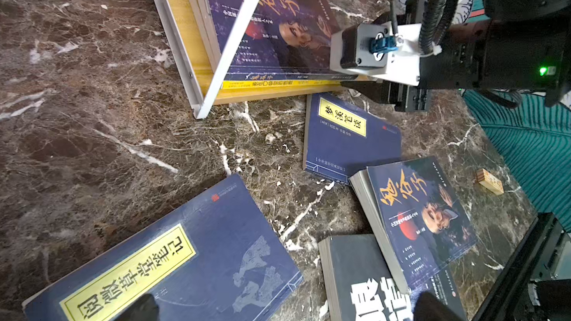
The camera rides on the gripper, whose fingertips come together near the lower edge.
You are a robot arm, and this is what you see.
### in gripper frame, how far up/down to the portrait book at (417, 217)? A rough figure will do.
16 cm down

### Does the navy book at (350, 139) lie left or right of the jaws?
right

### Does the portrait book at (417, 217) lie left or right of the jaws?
right

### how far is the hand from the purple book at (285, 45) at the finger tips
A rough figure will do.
around 30 cm

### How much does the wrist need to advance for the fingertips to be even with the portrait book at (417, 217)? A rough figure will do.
around 24 cm

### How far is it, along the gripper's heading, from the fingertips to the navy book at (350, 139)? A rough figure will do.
around 31 cm

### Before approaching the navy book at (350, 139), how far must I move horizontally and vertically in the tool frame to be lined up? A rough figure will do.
11 cm right; 7 cm down

